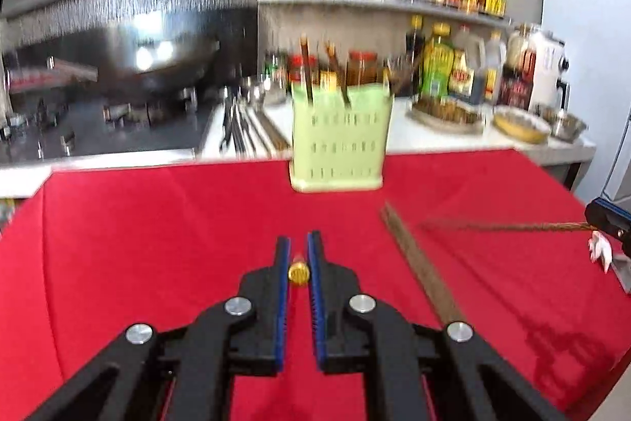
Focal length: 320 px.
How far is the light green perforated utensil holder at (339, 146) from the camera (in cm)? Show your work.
Real size: about 13.4 cm
Edges: (292, 137), (386, 137)
Size in pixels = 386 - 292 = 94 px
Depth = focal length * real size / size in pixels = 320 * 13.4 / 94 = 45.6 cm
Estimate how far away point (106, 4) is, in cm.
71.6
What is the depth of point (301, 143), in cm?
43.3
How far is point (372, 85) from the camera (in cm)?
87.2
